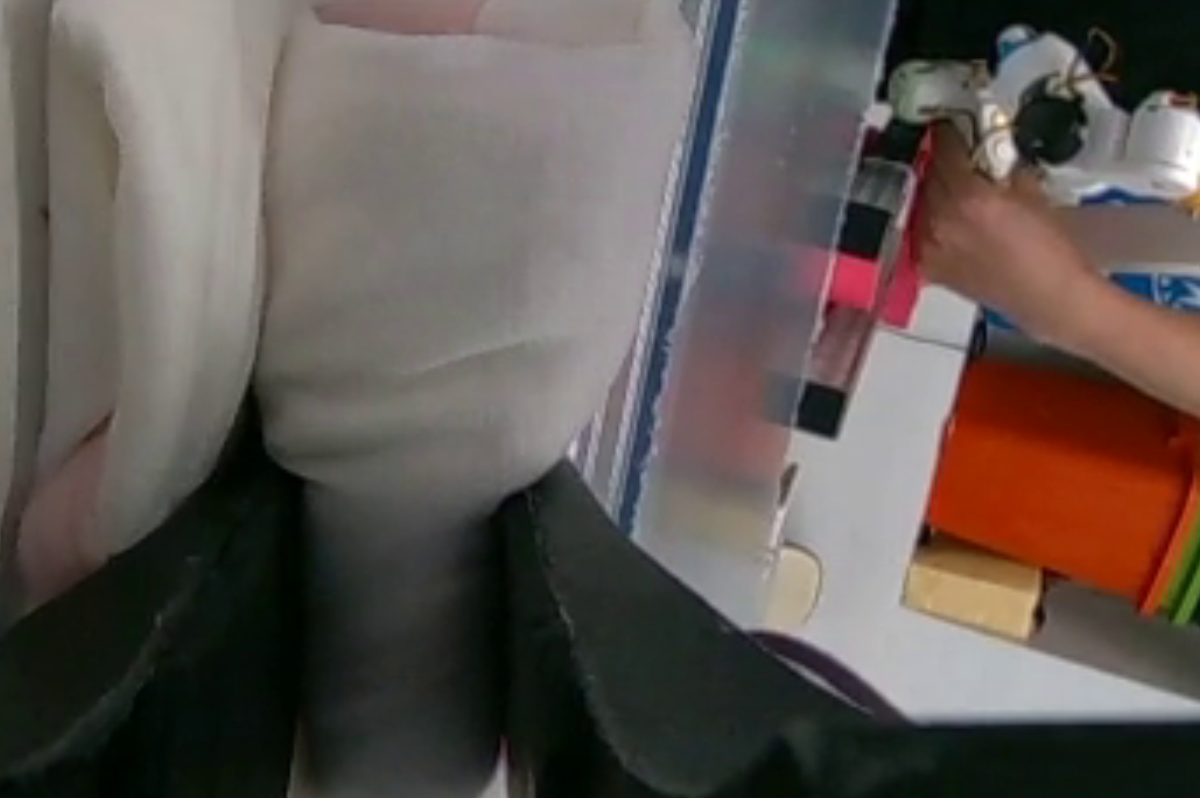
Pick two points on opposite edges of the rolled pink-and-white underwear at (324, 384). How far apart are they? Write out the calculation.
Actual size ≈ 4.5 cm
Edge pixels: (51, 324), (574, 440)
Size in pixels = √((574 − 51)² + (440 − 324)²) = 536 px
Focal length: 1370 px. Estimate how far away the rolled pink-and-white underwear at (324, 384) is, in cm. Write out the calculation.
Depth = focal length × actual size ÷ size in pixels = 1370 × 4.5 ÷ 536 = 11.5 cm
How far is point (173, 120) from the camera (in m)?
0.097
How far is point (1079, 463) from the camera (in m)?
2.026
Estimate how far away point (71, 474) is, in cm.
10.6
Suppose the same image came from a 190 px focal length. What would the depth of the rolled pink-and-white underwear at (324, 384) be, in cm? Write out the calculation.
Depth = focal length × actual size ÷ size in pixels = 190 × 4.5 ÷ 536 = 1.6 cm
